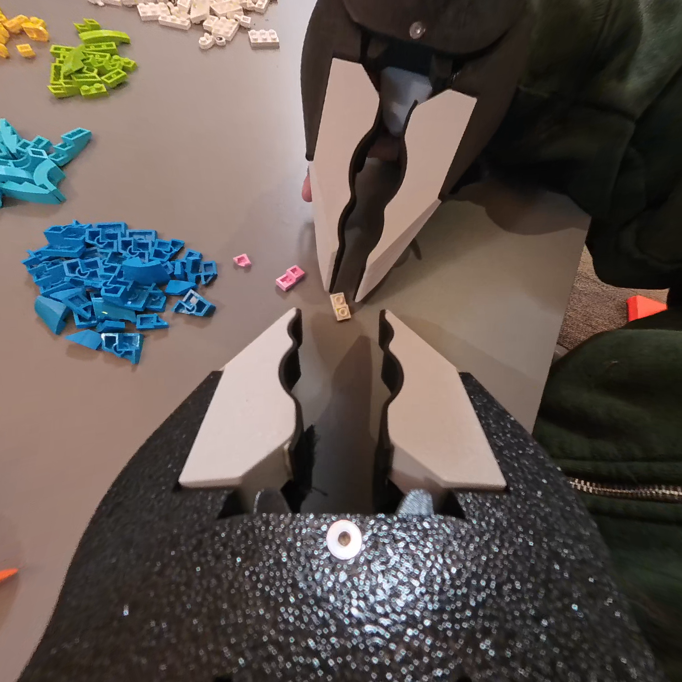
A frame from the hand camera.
[request] Which sits closer to the camera, the spot at <204, 472> or the spot at <654, 122>, in this frame? Answer in a sentence.
[reply] Comparing the spot at <204, 472> and the spot at <654, 122>, the smaller distance from the camera belongs to the spot at <204, 472>.
[request] The spot at <223, 156>: less than 89 millimeters from camera? True or false?
[reply] False
[request] In terms of distance to the camera, which is greater: the spot at <314, 677> or the spot at <183, 129>? Answer in a sentence.
[reply] Measured from the camera, the farther of the spot at <314, 677> and the spot at <183, 129> is the spot at <183, 129>.
[request] Depth of the spot at <507, 456> from the viewer (mm)? Answer in a sentence.
[reply] In this image, the depth of the spot at <507, 456> is roughly 68 millimeters.
[request] Distance of the spot at <507, 456> relative to the spot at <654, 122> (mm)? Answer in a sentence.
[reply] The real-world distance between the spot at <654, 122> and the spot at <507, 456> is approximately 250 millimeters.
[request] How far is the spot at <568, 116> located from the spot at <223, 156> (mm)? Answer in a sentence.
[reply] The distance separating the spot at <568, 116> and the spot at <223, 156> is roughly 227 millimeters.
